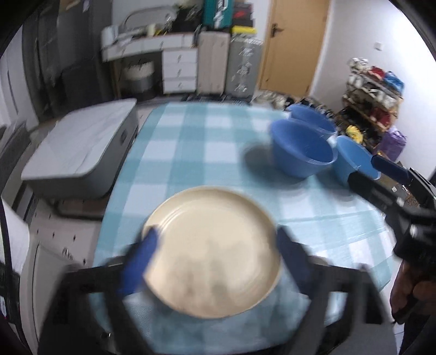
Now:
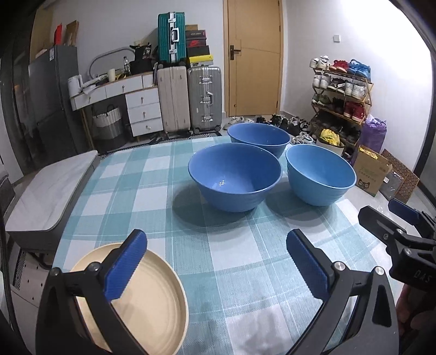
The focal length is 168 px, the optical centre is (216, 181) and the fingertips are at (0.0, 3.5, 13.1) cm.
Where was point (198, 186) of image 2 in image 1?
[275, 150]
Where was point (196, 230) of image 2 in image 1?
[266, 186]
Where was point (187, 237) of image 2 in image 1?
[260, 190]
